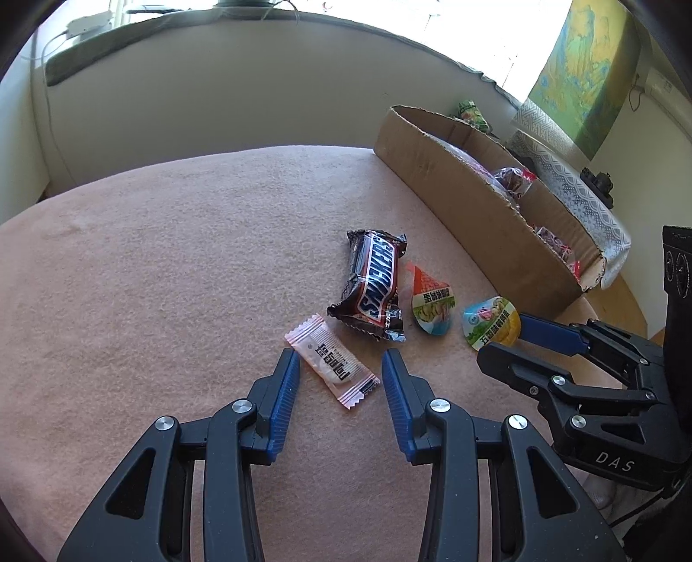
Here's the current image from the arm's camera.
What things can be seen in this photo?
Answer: A Snickers bar, a small pink wrapped candy, two colourful small packs, a cardboard box with wrapped items in it, a covered table and black robot grippers.
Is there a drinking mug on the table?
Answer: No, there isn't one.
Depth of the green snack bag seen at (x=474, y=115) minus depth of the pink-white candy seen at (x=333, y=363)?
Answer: 513 millimetres
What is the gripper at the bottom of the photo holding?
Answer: Nothing; its jaws are open.
